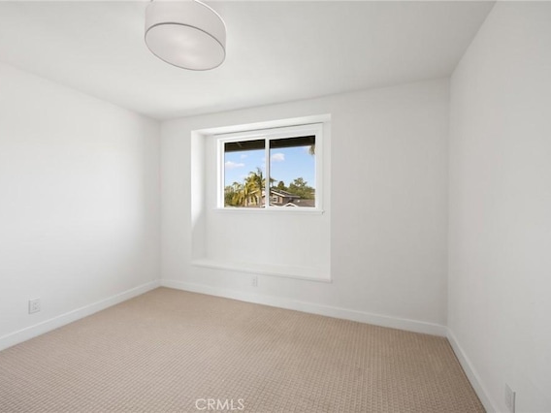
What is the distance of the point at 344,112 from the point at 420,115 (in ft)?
2.36

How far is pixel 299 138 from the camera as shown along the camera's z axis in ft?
11.5

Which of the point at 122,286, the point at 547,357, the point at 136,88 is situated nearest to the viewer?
the point at 547,357

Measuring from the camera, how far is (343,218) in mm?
2852

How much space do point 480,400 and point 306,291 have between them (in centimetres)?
168

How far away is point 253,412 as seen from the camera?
1.58 m

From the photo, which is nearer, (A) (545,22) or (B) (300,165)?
(A) (545,22)

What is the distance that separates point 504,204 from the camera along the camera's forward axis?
1.42 metres

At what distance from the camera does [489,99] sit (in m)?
1.62

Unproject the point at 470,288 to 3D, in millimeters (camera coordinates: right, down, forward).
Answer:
(1395, 585, 1903)

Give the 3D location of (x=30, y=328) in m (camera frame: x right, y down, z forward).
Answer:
(-2.23, 1.11, 2.38)

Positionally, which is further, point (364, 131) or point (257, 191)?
point (257, 191)

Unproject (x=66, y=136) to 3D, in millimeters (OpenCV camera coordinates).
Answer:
(-2114, -711, 2646)

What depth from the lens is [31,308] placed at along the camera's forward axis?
7.84 feet

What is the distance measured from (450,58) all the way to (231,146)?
2.76 meters

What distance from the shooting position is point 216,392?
5.70 feet

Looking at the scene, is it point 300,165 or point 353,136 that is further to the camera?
point 300,165

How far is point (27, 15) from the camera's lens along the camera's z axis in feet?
5.35

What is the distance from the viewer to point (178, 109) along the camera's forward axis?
3306mm

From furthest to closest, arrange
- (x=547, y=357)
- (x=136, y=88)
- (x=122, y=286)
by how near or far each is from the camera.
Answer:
(x=122, y=286) > (x=136, y=88) > (x=547, y=357)

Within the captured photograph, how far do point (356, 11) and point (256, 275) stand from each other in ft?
9.01

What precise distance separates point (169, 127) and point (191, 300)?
94.6 inches

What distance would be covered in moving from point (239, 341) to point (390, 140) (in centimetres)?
240
